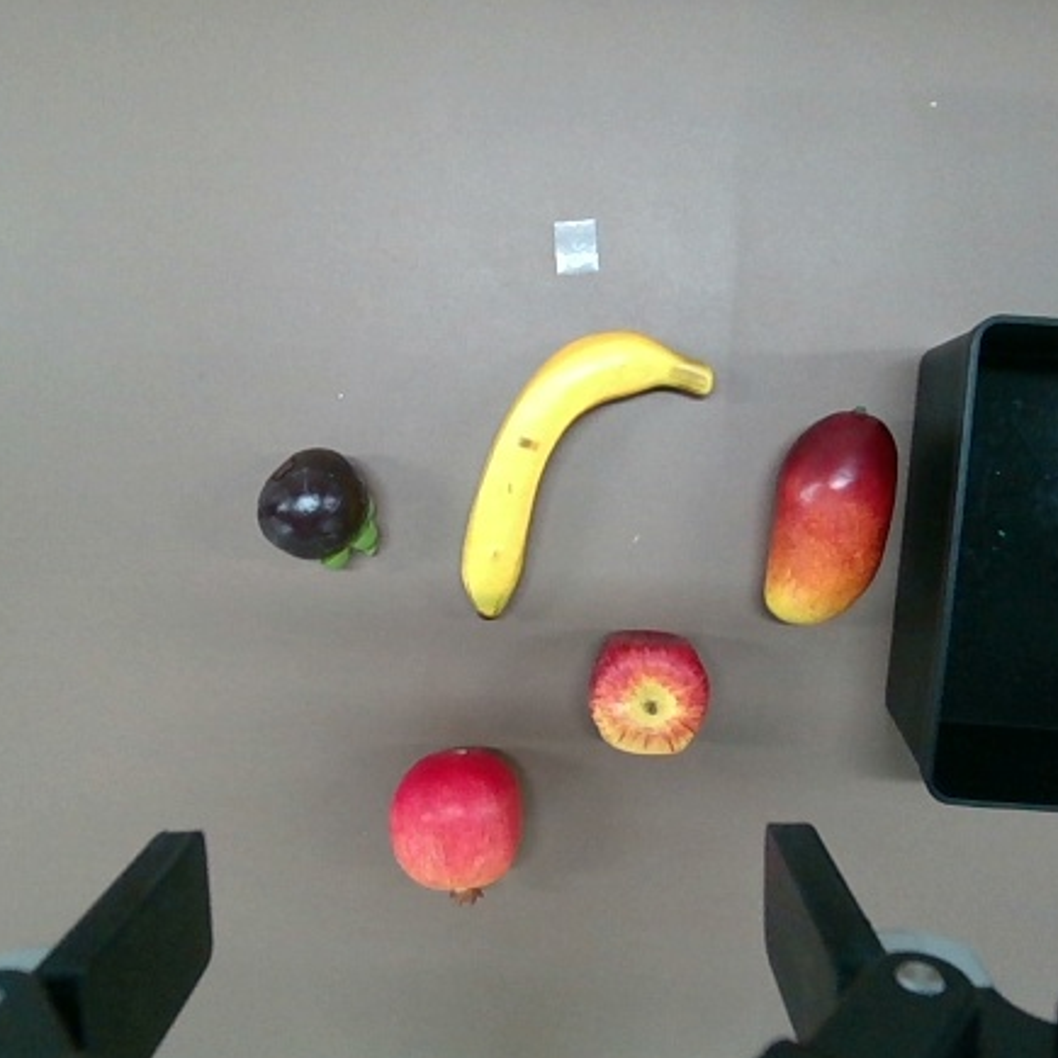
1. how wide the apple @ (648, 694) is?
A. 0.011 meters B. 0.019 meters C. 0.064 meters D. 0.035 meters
C
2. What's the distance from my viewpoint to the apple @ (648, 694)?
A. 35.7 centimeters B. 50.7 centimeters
B
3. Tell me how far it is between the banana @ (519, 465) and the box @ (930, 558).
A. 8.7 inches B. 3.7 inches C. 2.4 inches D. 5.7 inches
A
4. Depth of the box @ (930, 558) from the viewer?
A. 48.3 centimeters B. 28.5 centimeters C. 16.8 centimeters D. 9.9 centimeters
A
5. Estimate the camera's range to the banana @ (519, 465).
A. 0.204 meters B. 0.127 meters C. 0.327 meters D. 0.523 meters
D
